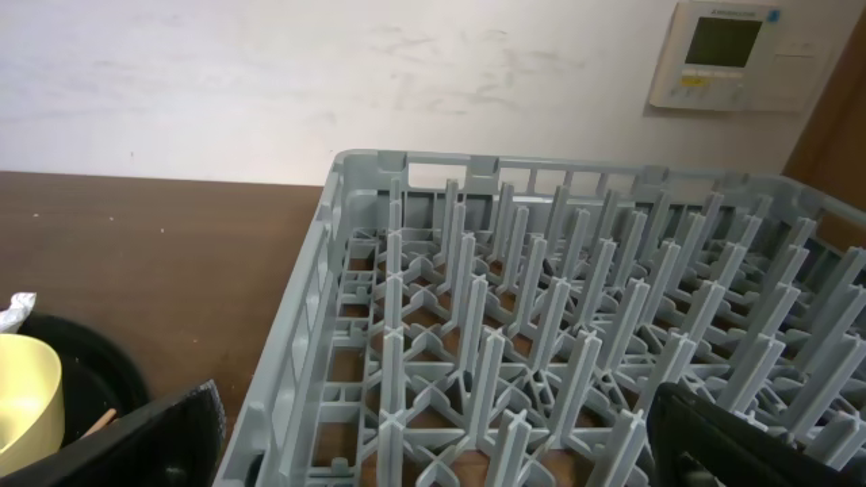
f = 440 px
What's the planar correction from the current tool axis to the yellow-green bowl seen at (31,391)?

In the tool frame, pointing the fingers straight at the yellow-green bowl seen at (31,391) calls for a shift of 24.7 cm left and 12.5 cm down.

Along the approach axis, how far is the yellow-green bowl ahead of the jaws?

The forward distance from the fingertips along the gripper's pointing direction to the yellow-green bowl is 13.3 cm.

